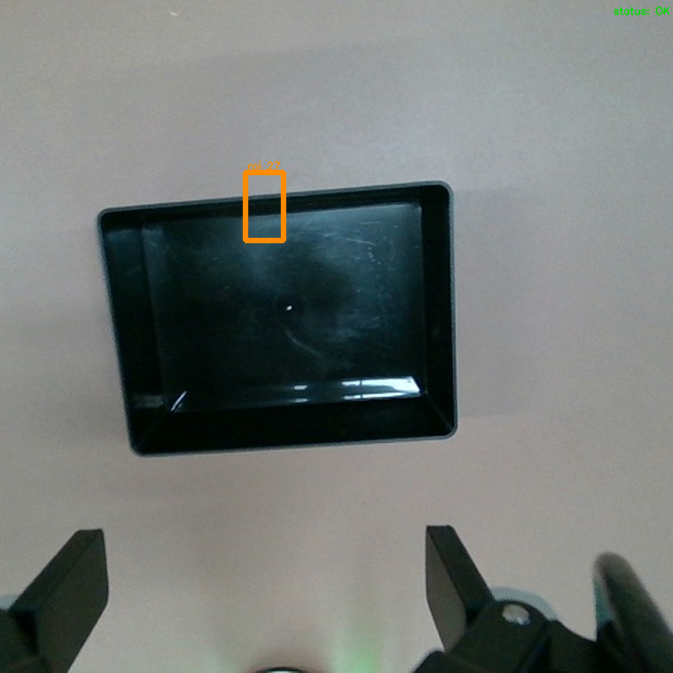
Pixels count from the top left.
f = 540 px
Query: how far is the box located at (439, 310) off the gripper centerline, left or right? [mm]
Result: 154 to the right
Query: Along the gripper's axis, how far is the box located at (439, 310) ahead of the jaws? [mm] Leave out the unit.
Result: 394
